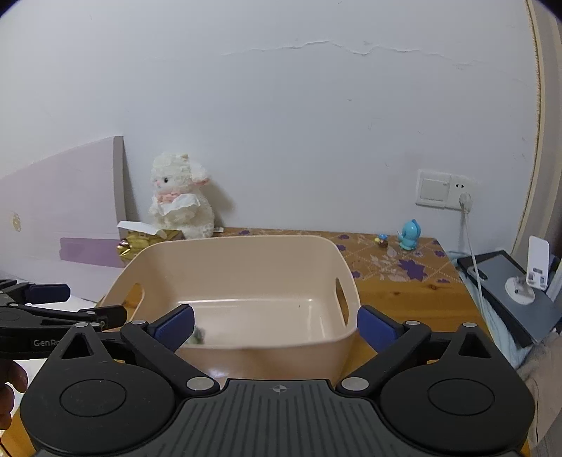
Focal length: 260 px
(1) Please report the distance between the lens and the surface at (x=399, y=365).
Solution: 6.5 cm
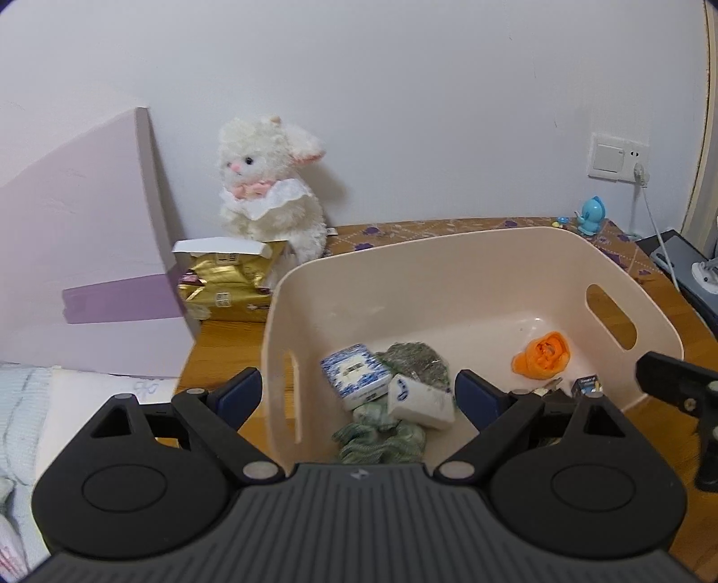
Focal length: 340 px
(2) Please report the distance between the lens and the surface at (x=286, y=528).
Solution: 4.4 cm
